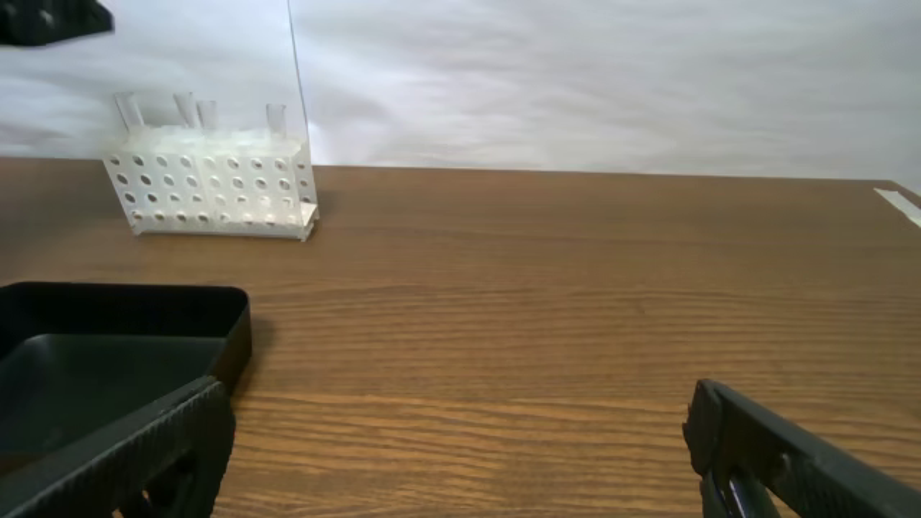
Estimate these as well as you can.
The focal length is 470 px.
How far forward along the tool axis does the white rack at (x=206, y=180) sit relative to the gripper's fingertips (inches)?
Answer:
13.8 in
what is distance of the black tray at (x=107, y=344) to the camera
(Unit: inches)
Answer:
13.3 in
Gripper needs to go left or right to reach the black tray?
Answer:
left
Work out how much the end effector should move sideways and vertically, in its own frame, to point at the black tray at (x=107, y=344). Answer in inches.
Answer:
left: 10.2 in, then down: 5.5 in
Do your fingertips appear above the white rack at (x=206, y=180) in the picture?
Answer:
no
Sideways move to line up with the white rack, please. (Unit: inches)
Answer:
left: 9.7 in
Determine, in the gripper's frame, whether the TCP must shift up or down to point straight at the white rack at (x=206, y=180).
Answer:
down
